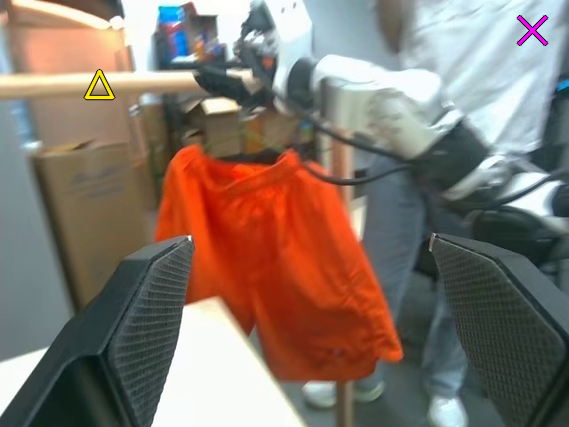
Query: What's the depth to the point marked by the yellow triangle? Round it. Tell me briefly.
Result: The point marked by the yellow triangle sits about 17 in away.
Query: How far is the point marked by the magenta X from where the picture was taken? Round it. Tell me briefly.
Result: Maybe 30 in.
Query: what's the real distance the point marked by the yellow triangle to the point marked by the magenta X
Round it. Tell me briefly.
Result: About 35 in, straight-line.
